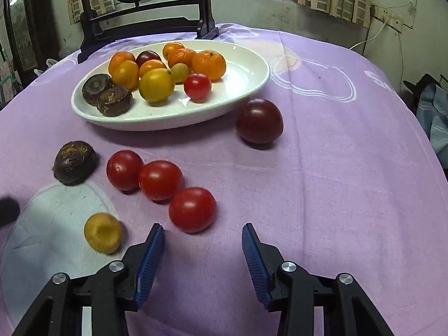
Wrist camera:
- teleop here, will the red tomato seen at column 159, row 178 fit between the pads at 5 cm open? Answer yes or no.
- Yes.
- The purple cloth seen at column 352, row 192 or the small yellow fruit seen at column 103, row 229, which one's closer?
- The small yellow fruit.
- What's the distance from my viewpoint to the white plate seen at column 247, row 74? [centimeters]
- Around 23.7 cm.
